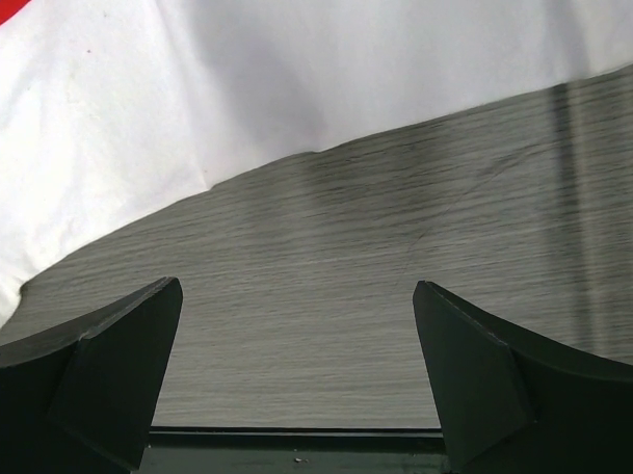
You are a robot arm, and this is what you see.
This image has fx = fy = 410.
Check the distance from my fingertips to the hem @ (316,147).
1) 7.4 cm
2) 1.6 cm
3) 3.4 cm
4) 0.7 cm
1
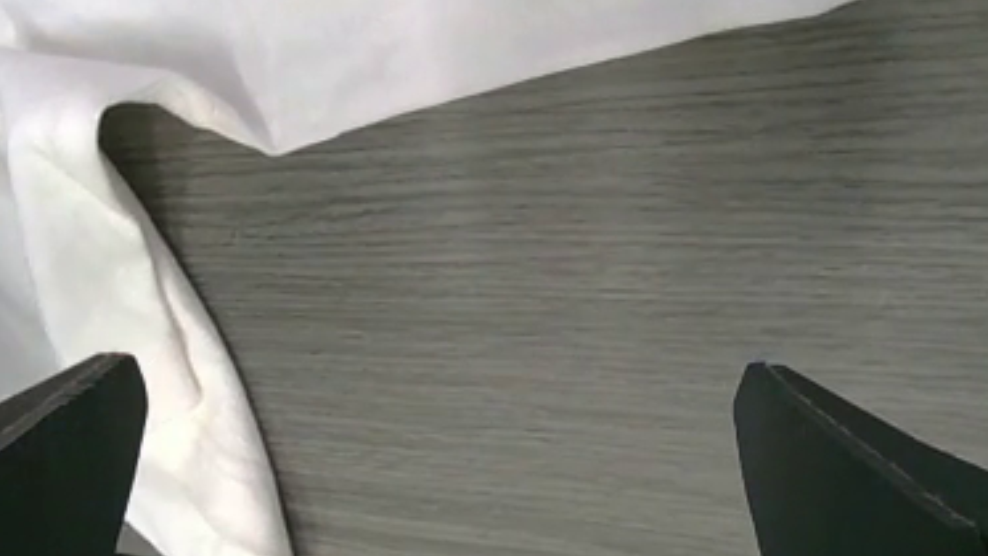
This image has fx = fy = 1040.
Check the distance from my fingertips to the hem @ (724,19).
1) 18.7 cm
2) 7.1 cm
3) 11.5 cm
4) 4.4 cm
3
